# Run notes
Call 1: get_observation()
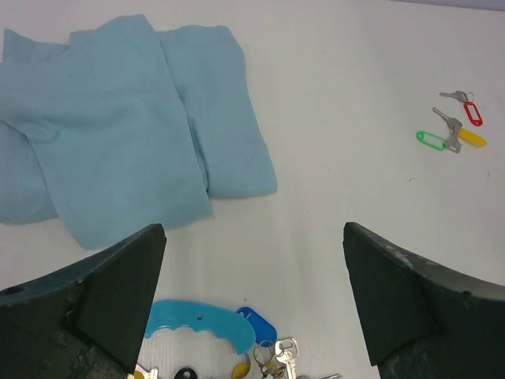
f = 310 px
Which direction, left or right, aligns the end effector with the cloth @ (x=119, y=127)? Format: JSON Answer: {"answer": "left"}
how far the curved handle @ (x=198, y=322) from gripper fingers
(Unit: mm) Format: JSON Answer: {"answer_mm": 198}
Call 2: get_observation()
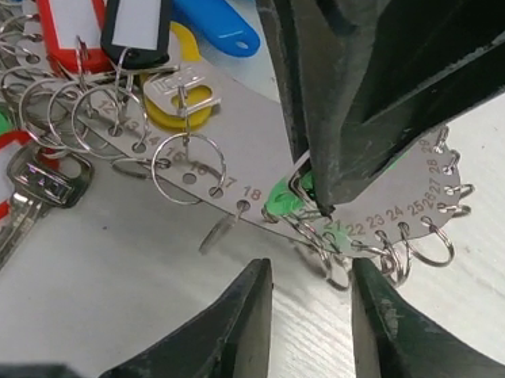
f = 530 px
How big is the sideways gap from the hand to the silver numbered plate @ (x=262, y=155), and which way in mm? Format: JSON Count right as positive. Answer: {"right_mm": -16}
